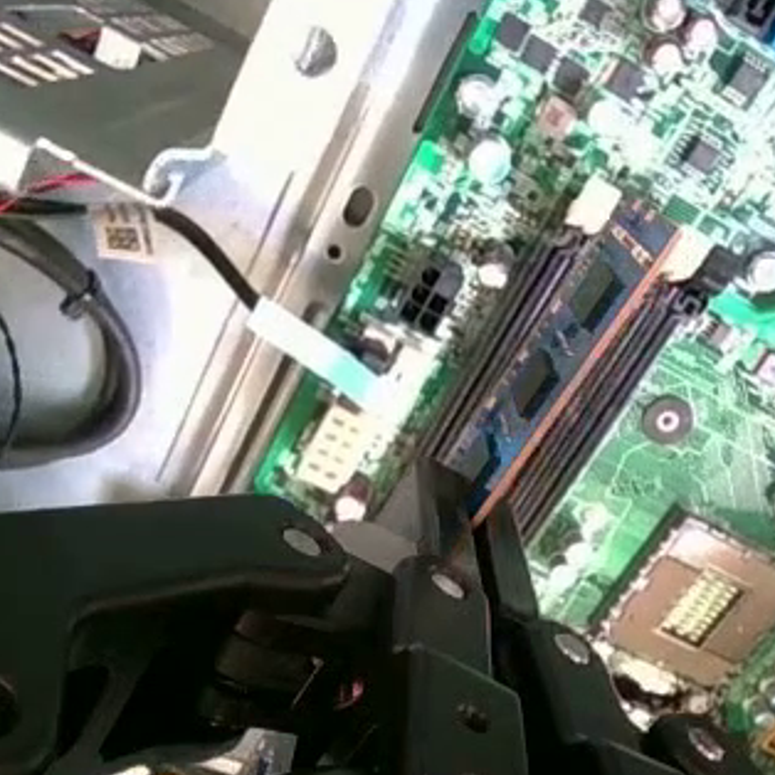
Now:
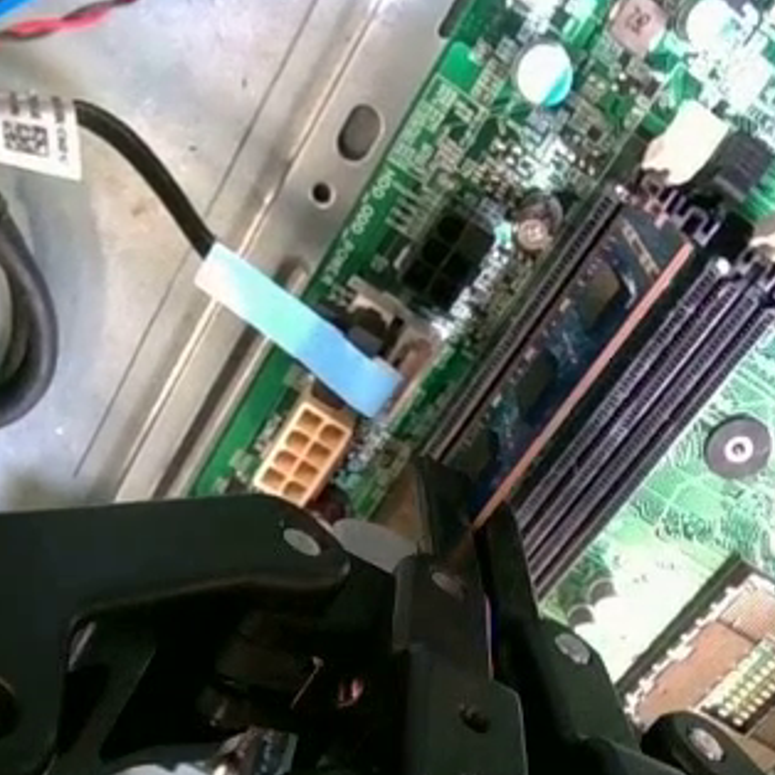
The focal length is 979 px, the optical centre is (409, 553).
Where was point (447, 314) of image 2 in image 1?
[434, 336]
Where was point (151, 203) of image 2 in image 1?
[206, 270]
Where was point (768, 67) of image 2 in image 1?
[656, 140]
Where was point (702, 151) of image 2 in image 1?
[605, 209]
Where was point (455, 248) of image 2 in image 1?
[435, 289]
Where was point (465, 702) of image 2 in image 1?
on the gripper
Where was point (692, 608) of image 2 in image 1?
[646, 548]
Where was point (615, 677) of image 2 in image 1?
[591, 608]
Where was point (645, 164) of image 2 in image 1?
[567, 220]
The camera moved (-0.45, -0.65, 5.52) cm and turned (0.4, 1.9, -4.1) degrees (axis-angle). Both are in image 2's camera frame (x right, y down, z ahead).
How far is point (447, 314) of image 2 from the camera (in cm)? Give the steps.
Match in image 1: (434, 336)
Lens distortion: small
With the camera's turn undone = (434, 336) rotated by (-0.4, -1.9, 4.1) degrees = (417, 344)
Disparity in x = 417 − 447 = -30 px
Pixels from centre = 417 − 409 = 8 px
Depth = (focal length × move right − pixels from centre × move ahead) / disparity = (979 × (-0.45) − 8 × 5.52) / (-30) = (-440.55 − 44.16) / (-30) = -484.71 / (-30) = 16.2 cm
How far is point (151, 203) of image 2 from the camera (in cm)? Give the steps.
Match in image 1: (206, 270)
Lens distortion: small
With the camera's turn undone = (206, 270) rotated by (-0.4, -1.9, 4.1) degrees = (193, 260)
Disparity in y = 260 − 203 = 57 px
Pixels from centre = 260 − 553 = -293 px
Depth = (focal length × move down − pixels from centre × move ahead) / disparity = (979 × (-0.65) − (-293) × 5.52) / 57 = (-636.35 − (-1617.36)) / 57 = 981.01 / 57 = 17.2 cm
